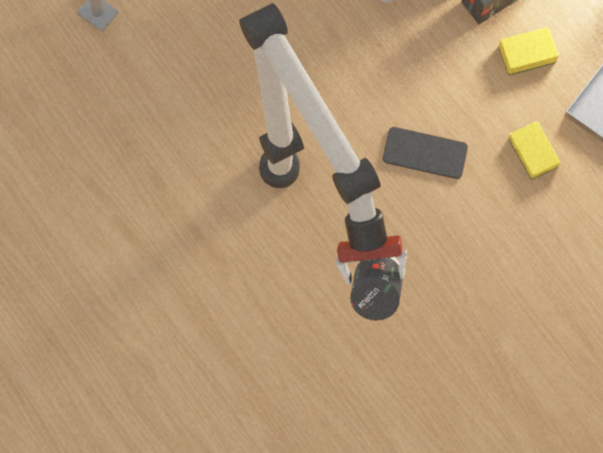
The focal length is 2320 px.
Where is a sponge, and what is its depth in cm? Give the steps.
Position in the image: (528, 51)
Endpoints: (502, 58), (554, 44)
Size in the image = sqrt((554 - 502)^2 + (58 - 44)^2) = 54 px
Physical size: about 10.9 cm
Distance from the camera = focal length * physical size / size in the image = 2320 * 10.9 / 54 = 468.3 cm
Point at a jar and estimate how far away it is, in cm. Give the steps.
Position in the image: (376, 289)
Endpoints: (372, 319), (380, 258)
Size in the image = sqrt((380 - 372)^2 + (319 - 258)^2) = 62 px
Physical size: about 11.2 cm
Distance from the camera = focal length * physical size / size in the image = 2320 * 11.2 / 62 = 419.1 cm
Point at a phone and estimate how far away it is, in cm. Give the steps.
Position in the image: (425, 152)
Endpoints: (385, 144), (464, 161)
Size in the image = sqrt((464 - 385)^2 + (161 - 144)^2) = 81 px
Physical size: about 16.0 cm
Distance from the camera = focal length * physical size / size in the image = 2320 * 16.0 / 81 = 458.3 cm
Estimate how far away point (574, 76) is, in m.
4.663
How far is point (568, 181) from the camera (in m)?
4.595
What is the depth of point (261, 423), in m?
4.423
